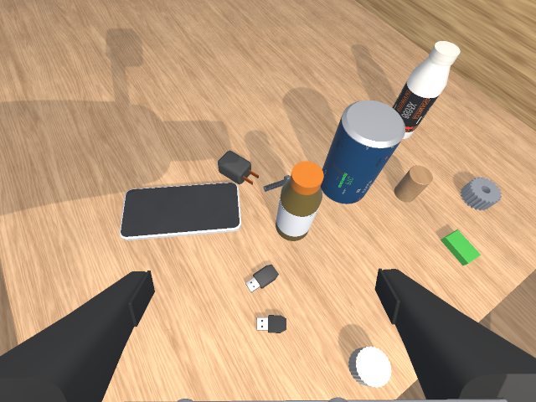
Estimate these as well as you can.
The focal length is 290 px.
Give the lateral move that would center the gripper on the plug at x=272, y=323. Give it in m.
right by 0.006 meters
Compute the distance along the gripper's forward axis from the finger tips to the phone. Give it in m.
0.225 meters
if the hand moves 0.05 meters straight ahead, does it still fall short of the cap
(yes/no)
yes
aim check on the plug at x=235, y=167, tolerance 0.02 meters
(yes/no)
no
